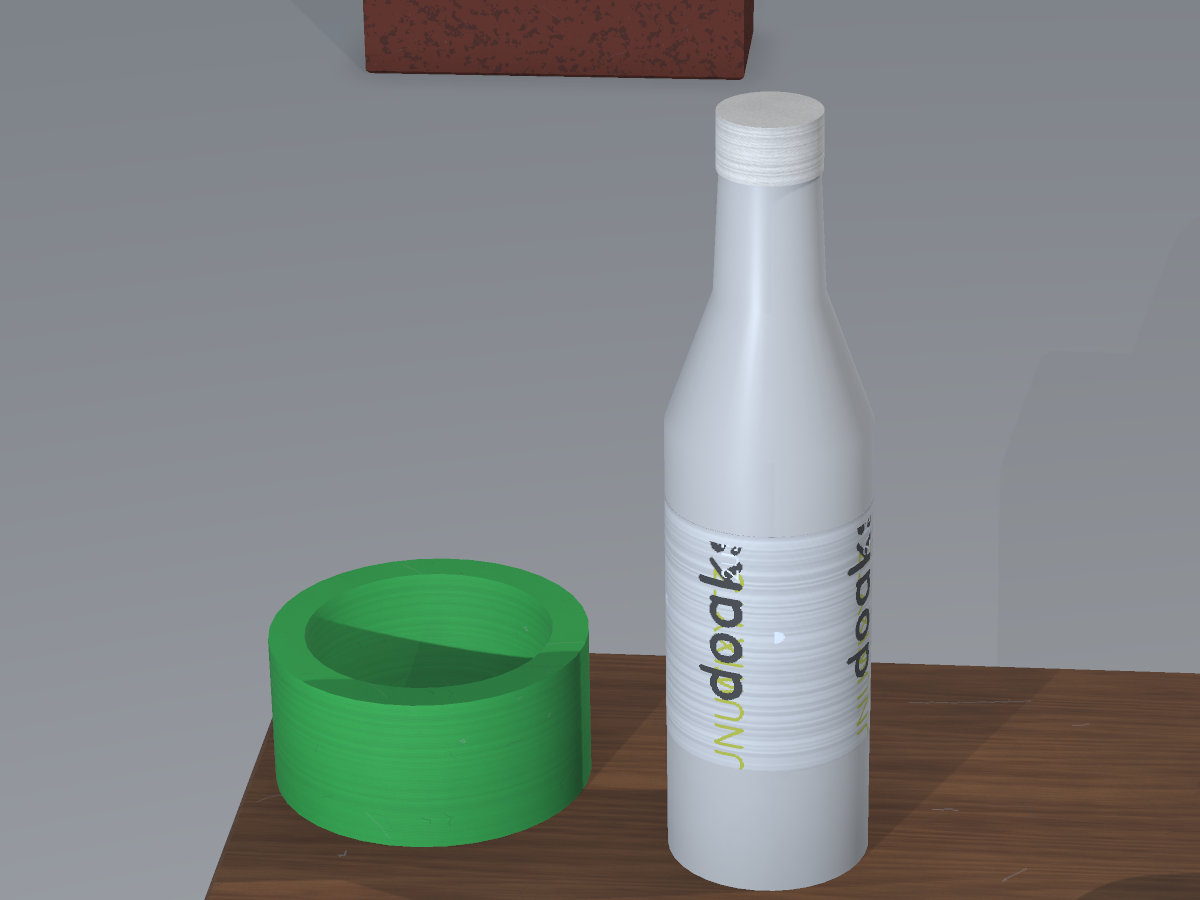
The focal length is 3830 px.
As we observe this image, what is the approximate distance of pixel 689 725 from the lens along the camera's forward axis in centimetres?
111.0

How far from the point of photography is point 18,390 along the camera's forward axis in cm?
319.2

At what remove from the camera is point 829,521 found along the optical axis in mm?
1076

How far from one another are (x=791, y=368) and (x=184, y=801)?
5.113 ft

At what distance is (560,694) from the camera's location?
1149mm

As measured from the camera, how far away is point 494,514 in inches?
116.53

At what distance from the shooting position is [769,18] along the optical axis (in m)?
4.059

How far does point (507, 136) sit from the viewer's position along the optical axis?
3738mm

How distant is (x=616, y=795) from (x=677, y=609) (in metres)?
0.096

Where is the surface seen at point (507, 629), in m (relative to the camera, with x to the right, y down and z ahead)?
(-0.029, 0.056, 1.205)

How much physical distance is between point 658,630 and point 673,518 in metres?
1.692

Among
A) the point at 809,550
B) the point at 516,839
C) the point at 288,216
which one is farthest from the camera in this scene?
the point at 288,216

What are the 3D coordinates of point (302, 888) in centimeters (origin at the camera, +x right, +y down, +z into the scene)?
(-8.7, 12.9, 112.6)

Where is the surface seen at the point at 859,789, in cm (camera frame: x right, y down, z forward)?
(7.6, 10.0, 112.4)

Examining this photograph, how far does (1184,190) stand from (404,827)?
2530mm

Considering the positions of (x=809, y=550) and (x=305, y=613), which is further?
(x=305, y=613)

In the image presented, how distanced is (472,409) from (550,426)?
0.074 m

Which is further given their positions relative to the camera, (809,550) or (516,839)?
(516,839)

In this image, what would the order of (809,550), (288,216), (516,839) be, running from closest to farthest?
1. (809,550)
2. (516,839)
3. (288,216)

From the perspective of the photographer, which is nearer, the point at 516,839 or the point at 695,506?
the point at 695,506

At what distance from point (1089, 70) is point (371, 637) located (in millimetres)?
2777

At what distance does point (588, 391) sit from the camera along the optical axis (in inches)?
124.88

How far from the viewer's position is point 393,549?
2.907 m
